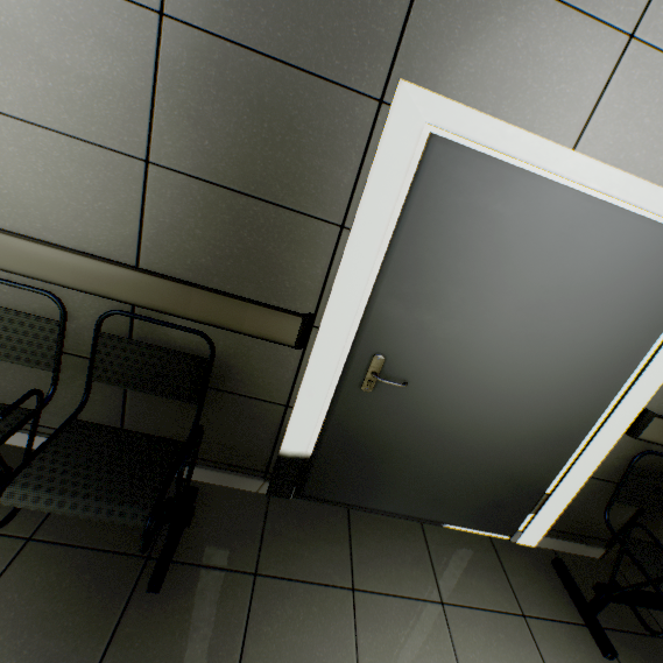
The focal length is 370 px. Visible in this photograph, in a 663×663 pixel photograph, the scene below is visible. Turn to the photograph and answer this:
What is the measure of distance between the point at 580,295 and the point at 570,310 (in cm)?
8

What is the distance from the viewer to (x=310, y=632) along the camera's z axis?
1648mm

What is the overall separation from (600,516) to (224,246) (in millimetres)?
2886

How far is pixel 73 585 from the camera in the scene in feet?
5.15

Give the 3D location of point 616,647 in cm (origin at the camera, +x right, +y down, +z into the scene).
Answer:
(160, 176, 198)

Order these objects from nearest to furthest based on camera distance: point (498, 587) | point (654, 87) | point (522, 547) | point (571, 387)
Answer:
point (654, 87) → point (571, 387) → point (498, 587) → point (522, 547)

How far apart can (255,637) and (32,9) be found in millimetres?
2507

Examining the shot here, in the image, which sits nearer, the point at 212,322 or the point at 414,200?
the point at 414,200

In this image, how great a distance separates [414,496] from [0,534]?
2050 mm

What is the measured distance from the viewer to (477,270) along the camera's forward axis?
1.70m

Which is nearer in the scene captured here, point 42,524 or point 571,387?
point 42,524

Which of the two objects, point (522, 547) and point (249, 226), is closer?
point (249, 226)

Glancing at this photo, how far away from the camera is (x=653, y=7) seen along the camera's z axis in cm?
132

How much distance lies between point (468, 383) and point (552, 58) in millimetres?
1423

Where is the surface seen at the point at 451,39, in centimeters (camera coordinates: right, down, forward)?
(44, -107, 136)

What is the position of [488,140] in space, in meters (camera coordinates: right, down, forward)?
(0.63, -0.76, 1.47)

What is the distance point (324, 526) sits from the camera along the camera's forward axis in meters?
2.16

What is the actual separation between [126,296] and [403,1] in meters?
1.58

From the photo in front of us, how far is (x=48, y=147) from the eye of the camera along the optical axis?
1.51m

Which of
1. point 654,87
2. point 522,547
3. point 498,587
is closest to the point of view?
point 654,87

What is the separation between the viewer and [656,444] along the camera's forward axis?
2.09m

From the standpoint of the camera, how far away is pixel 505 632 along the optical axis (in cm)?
189

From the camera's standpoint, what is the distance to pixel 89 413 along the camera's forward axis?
2.02m
